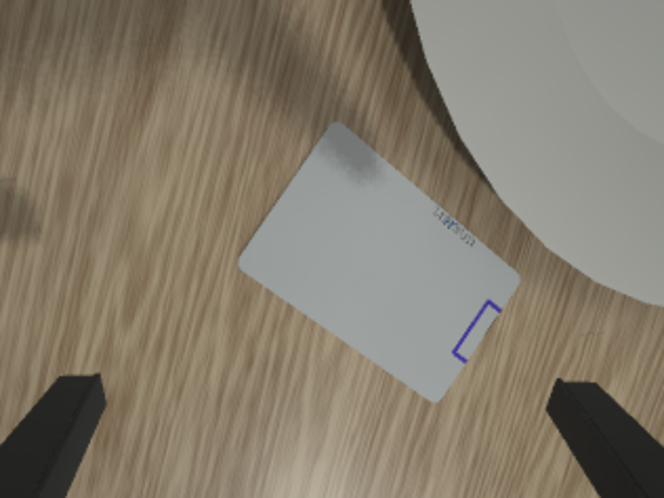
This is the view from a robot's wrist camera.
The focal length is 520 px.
the card lateral side relative to the gripper: Right
the plate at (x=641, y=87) approach depth from fingertips: 105 mm
fingertip distance (point (x=133, y=158)): 87 mm
